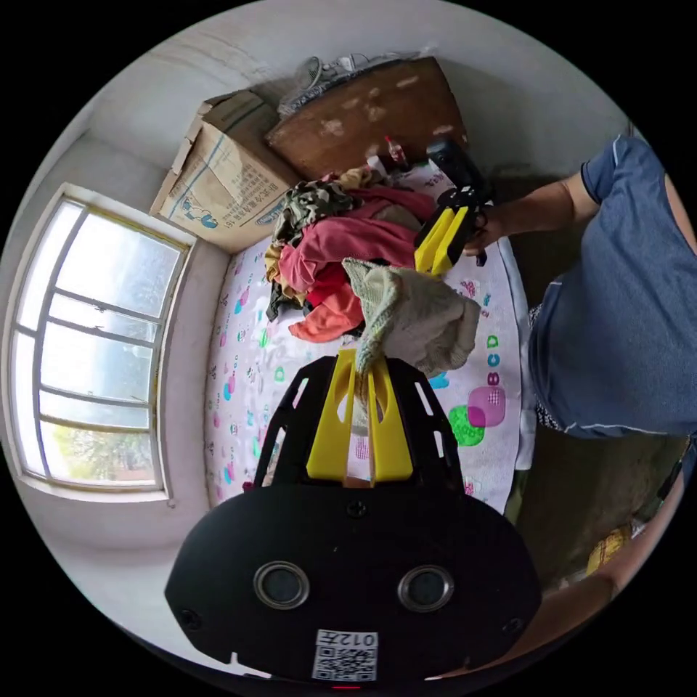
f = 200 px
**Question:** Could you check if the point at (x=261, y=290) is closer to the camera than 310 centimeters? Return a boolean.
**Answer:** True

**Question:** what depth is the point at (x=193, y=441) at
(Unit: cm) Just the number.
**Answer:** 163.4

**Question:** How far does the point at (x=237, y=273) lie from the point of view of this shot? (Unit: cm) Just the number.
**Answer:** 187.8

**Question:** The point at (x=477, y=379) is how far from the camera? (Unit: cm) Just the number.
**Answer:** 62.2

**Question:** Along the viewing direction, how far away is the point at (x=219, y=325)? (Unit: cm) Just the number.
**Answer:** 187.2

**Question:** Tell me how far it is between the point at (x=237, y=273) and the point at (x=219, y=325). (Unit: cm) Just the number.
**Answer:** 58.1

